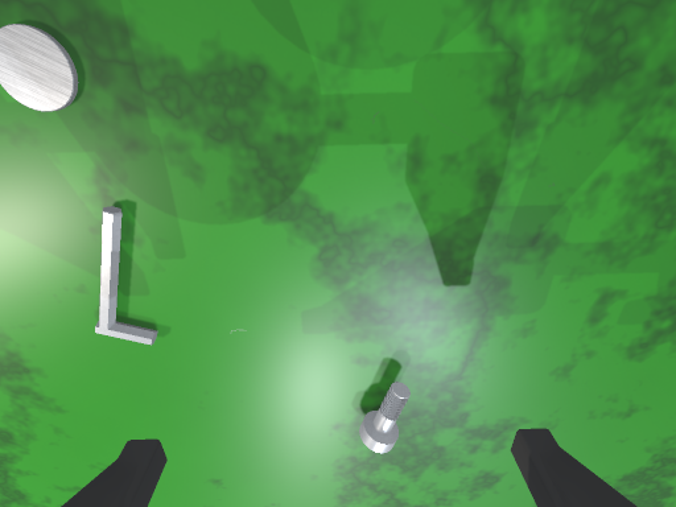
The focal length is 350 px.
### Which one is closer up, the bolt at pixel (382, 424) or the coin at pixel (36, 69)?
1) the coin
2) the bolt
1) the coin

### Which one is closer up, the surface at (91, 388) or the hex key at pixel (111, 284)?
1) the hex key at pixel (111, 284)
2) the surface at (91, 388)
1) the hex key at pixel (111, 284)

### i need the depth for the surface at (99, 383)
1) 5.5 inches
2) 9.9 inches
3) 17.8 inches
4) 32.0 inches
1) 5.5 inches

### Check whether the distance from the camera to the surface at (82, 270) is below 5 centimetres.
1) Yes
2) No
2) No

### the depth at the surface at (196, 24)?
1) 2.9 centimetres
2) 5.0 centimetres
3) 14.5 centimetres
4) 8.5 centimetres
4) 8.5 centimetres

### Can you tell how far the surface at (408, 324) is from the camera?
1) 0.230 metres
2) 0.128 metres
2) 0.128 metres

